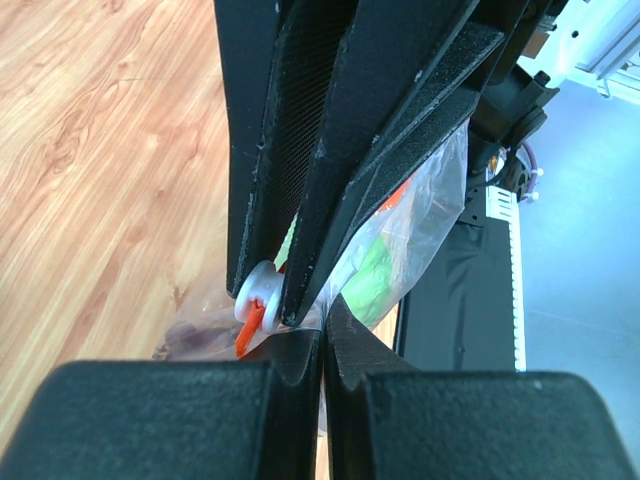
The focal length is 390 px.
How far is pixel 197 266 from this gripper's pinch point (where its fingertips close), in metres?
0.246

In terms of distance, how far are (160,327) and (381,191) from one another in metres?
0.294

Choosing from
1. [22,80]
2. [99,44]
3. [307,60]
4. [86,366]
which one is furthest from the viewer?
[99,44]

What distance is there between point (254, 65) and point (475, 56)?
0.048 m

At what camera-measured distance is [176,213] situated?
38.3 centimetres

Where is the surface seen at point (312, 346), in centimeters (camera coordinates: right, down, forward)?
(-0.3, 2.3, 8.8)

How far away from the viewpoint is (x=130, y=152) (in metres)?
0.401

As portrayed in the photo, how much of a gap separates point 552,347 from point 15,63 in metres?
0.649

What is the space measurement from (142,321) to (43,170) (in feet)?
0.602

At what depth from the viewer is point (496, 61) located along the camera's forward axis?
89mm

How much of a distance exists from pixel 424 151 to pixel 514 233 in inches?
16.29

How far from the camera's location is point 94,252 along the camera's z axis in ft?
1.141

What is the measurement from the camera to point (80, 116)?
407 millimetres

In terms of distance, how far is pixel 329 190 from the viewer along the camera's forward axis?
0.069m

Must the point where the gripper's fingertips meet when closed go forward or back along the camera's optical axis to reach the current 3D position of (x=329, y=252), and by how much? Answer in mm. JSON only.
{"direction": "back", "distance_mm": 66}

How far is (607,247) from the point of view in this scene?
48.7 cm

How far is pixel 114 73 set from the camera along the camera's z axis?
17.40 inches

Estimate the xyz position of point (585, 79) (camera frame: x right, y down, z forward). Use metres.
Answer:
(0.439, -0.277, 0.654)

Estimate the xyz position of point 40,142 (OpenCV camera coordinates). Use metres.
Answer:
(-0.285, -0.100, 0.383)

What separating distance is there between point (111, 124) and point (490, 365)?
0.462 meters

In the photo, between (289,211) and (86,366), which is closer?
(86,366)

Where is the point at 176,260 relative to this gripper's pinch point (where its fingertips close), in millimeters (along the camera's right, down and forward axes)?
(-139, -4, 213)

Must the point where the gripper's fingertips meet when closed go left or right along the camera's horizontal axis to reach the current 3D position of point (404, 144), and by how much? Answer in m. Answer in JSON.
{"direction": "right", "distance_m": 0.021}

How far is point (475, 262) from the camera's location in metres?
0.431

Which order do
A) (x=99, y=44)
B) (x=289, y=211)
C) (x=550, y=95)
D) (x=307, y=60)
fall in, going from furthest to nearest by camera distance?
(x=99, y=44) → (x=550, y=95) → (x=289, y=211) → (x=307, y=60)

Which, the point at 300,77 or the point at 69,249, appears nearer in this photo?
the point at 300,77
